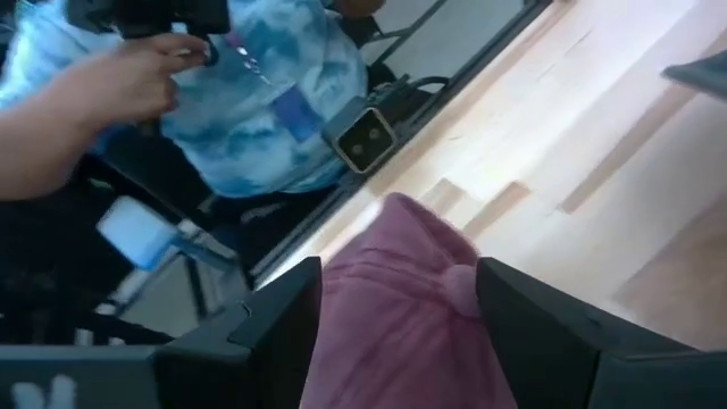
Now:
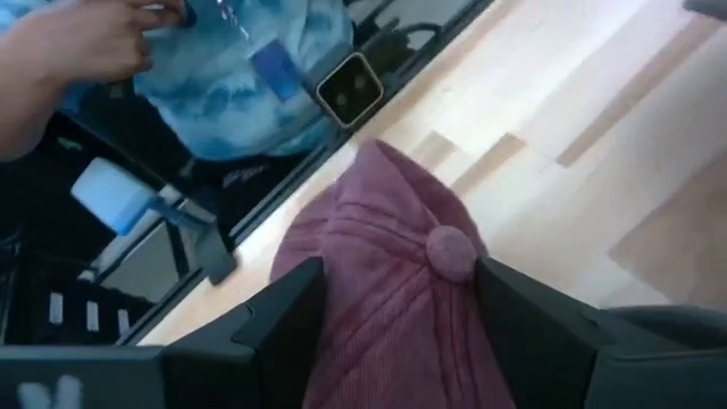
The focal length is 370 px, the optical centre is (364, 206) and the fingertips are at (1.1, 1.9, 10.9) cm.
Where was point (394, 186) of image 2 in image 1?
[412, 233]
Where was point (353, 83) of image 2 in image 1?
[368, 134]
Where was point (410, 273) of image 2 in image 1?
[427, 312]
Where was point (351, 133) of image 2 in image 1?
[366, 177]
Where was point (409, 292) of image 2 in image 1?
[425, 330]
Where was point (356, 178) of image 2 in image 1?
[377, 227]
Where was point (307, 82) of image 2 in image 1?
[327, 135]
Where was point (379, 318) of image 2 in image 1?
[397, 356]
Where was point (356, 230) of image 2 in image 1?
[377, 274]
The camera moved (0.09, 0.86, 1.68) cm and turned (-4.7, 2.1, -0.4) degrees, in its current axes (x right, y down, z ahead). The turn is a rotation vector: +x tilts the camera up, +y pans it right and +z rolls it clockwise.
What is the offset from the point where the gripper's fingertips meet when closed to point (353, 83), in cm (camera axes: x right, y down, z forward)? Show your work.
Same point in image 1: (368, 134)
Lens distortion: small
Corrected for the turn = (368, 134) rotated by (4.7, -2.1, 0.4) degrees = (355, 102)
Parallax in y = 102 − 83 = 19 px
Pixels from centre = 102 − 206 = -104 px
Depth = (focal length × move down − pixels from centre × move ahead) / parallax = (370 × 0.86 − (-104) × 1.68) / 19 = (318.2 − (-174.72)) / 19 = 492.92 / 19 = 25.9 cm
Right of the camera = (x − centre x) × depth / focal length = (353 − 364) × 25.9 / 370 = -0.8 cm
Down from the camera = (y − centre y) × depth / focal length = (83 − 206) × 25.9 / 370 = -8.6 cm
Offset = (right, down, depth) − fingertips = (-0.8, -8.6, 25.9) − (1.1, 1.9, 10.9) = (-1.9, -10.5, 15.0) cm
Would the fingertips close on that exact spot? no
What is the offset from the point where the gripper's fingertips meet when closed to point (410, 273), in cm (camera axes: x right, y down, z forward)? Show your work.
Same point in image 1: (427, 312)
Lens distortion: small
Corrected for the turn = (427, 312) rotated by (4.7, -2.1, 0.4) degrees = (411, 280)
Parallax in y = 280 − 273 = 7 px, too small to triangulate
Estimated depth ≈ 9.9 cm
Right of the camera = (x − centre x) × depth / focal length = (410 − 364) × 9.9 / 370 = 1.2 cm
Down from the camera = (y − centre y) × depth / focal length = (273 − 206) × 9.9 / 370 = 1.8 cm
Offset = (right, down, depth) − fingertips = (1.2, 1.8, 9.9) − (1.1, 1.9, 10.9) = (0.1, -0.1, -1.0) cm
Would the fingertips close on that exact spot? yes
